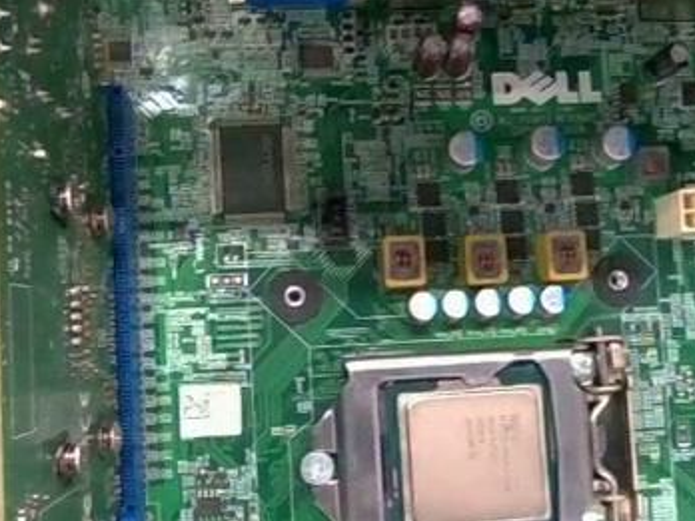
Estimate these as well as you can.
Query: Range to the spot at pixel (236, 116)?
Result: approximately 18.1 centimeters
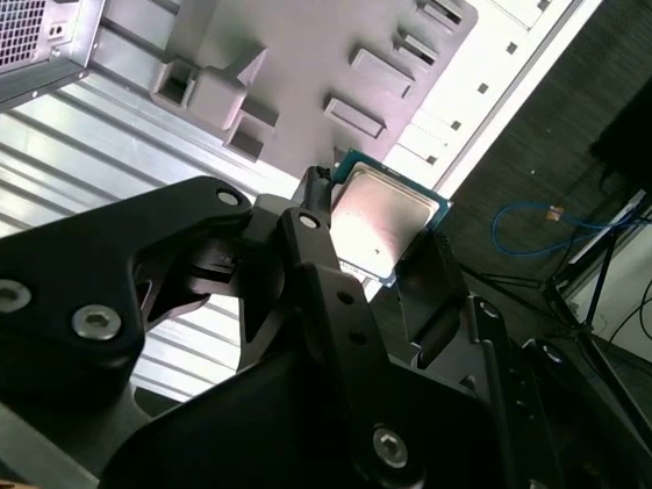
Query: Range to the spot at pixel (150, 107)?
Result: approximately 43.0 centimeters
